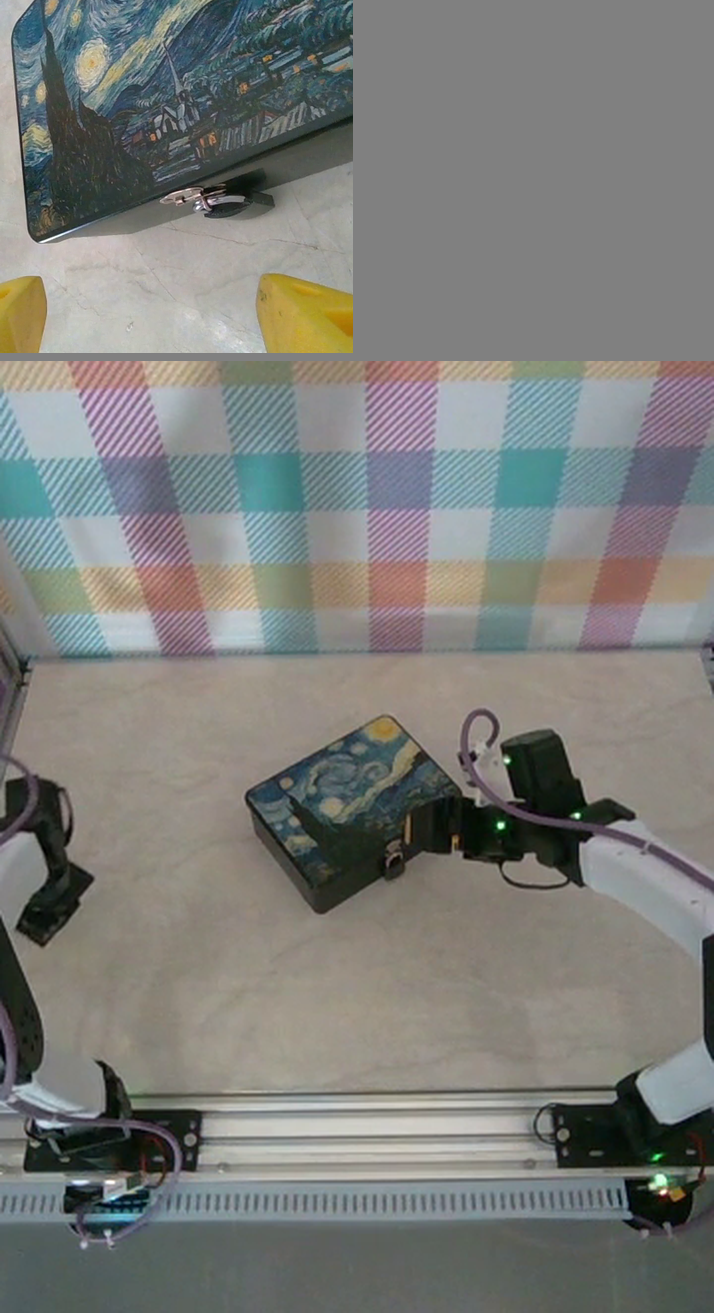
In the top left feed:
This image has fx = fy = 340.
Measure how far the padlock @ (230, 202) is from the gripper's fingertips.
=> Approx. 9.8 centimeters
